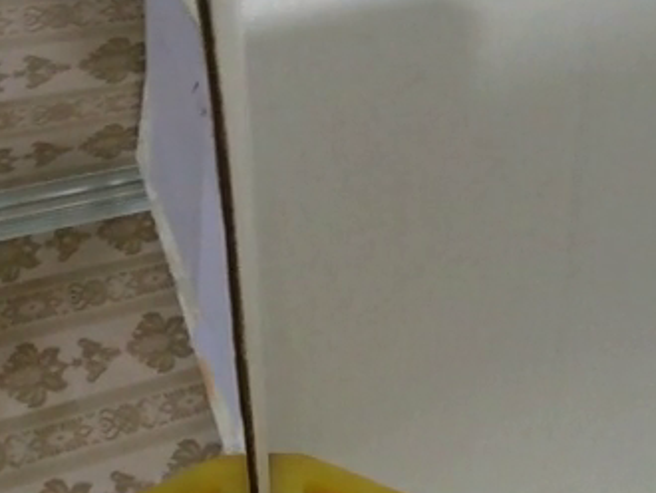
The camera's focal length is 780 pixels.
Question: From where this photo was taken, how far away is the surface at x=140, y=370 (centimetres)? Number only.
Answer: 81.7

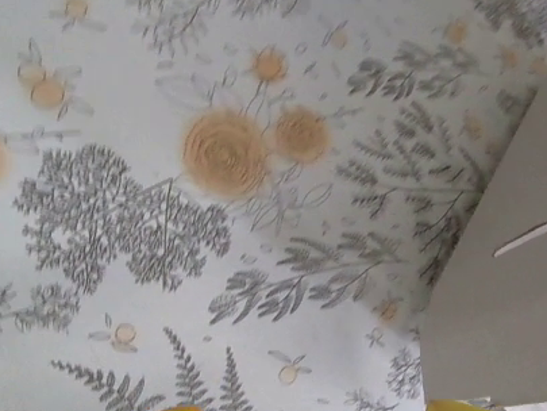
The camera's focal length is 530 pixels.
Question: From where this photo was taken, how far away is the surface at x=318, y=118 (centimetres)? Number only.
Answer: 27.3

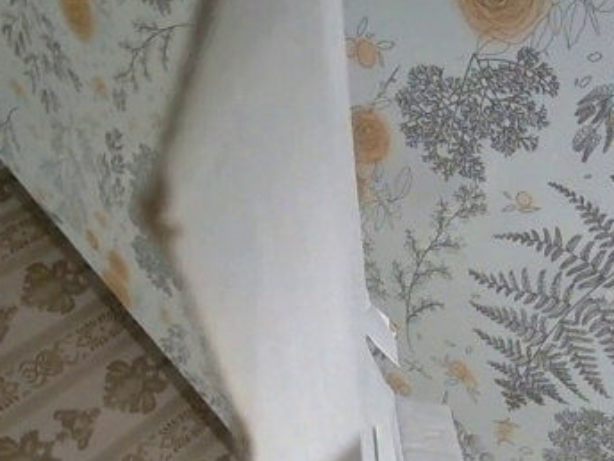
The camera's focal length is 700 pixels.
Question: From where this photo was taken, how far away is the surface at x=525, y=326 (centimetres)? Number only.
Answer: 35.0

